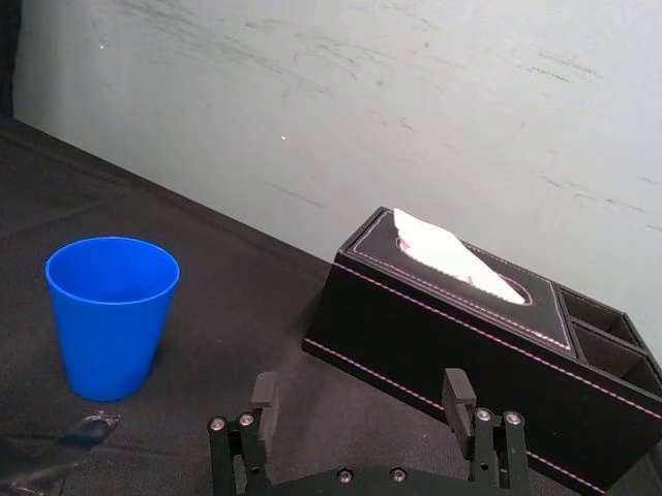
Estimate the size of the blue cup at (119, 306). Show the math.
Physical span ≈ 9.3 cm
Endpoints: (105, 237), (136, 389)
Span in pixels = √((136 - 105)² + (389 - 237)²) = 155 px
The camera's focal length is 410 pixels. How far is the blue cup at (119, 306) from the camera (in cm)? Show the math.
Distance = focal length × physical span / span in pixels = 410 × 9.3 / 155 = 24.6 cm
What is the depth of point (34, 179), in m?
0.420
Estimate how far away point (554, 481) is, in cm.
29.0
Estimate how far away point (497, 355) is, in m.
0.269
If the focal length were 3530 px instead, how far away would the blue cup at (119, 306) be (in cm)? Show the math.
Distance = focal length × physical span / span in pixels = 3530 × 9.3 / 155 = 211.8 cm
